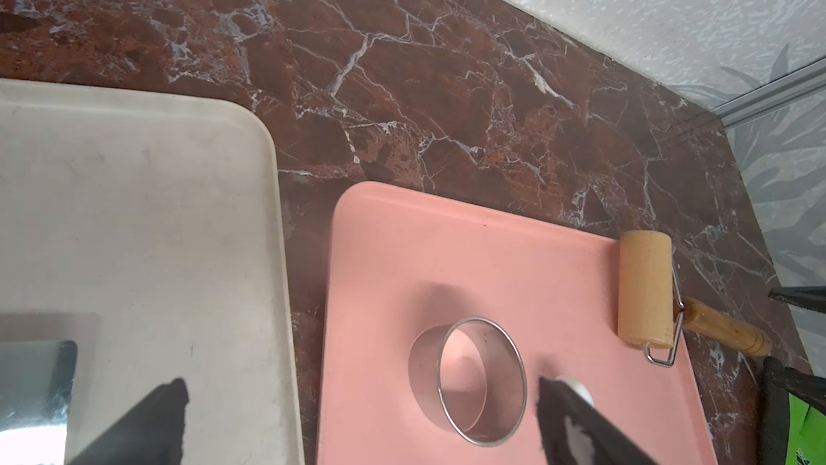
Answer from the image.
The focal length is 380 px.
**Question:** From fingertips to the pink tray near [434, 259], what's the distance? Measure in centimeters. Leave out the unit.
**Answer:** 20.7

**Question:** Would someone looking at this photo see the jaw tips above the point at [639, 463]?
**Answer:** yes

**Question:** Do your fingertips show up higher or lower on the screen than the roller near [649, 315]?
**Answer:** lower

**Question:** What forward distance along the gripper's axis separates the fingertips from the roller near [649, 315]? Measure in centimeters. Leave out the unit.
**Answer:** 19.3

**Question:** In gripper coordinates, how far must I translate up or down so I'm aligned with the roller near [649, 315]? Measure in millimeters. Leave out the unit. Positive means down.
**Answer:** 161

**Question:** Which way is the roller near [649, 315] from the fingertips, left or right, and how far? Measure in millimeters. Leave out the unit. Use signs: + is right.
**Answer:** 264

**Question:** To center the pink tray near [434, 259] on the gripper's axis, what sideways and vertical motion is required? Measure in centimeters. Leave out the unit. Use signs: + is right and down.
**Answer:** 5.9, 9.1

